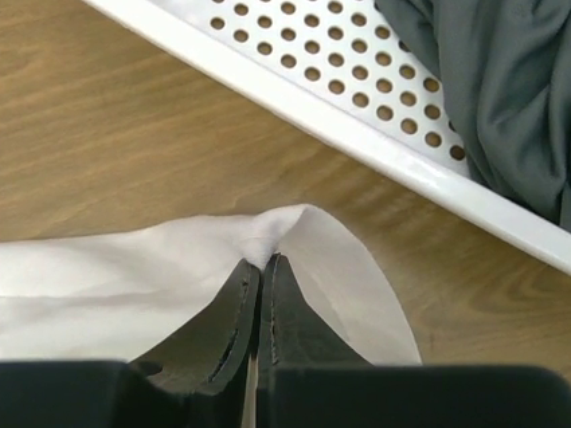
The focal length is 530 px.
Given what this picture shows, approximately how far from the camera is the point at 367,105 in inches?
9.20

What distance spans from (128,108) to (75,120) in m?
0.024

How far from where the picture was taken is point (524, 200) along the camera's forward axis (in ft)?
0.656

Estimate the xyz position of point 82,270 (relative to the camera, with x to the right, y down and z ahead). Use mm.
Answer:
(-85, 24, 222)

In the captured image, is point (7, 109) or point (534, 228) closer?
point (534, 228)

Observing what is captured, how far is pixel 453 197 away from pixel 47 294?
0.555ft

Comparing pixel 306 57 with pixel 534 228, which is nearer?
pixel 534 228

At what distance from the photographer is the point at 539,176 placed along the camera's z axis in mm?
194

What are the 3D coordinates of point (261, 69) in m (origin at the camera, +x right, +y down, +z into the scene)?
(-0.007, -0.040, 0.146)

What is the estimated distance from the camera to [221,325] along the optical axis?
95 mm

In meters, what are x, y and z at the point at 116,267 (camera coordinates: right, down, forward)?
(-0.071, 0.022, 0.222)

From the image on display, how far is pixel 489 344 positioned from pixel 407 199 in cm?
7.1

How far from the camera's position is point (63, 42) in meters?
0.235

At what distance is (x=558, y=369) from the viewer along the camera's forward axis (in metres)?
0.227

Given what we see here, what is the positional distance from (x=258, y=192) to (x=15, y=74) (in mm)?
121

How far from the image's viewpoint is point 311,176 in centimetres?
23.2

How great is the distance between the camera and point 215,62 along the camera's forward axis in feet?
0.479

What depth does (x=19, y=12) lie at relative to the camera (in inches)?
9.30

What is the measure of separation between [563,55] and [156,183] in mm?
169

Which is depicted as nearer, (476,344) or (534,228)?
(534,228)

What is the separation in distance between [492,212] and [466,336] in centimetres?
10.0
